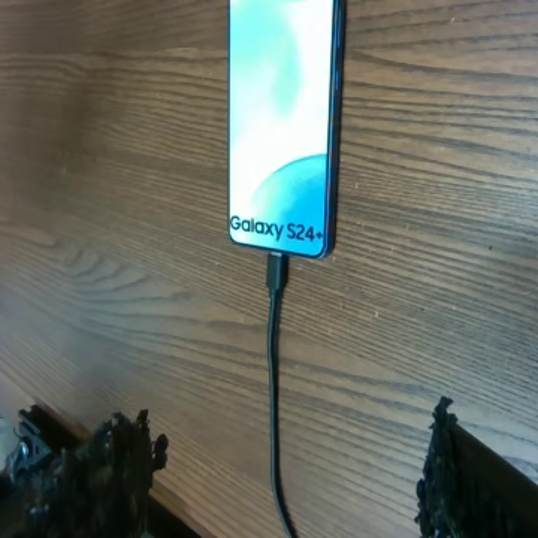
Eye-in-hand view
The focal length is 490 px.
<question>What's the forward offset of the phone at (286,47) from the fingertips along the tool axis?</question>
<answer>21.7 cm from the fingertips.</answer>
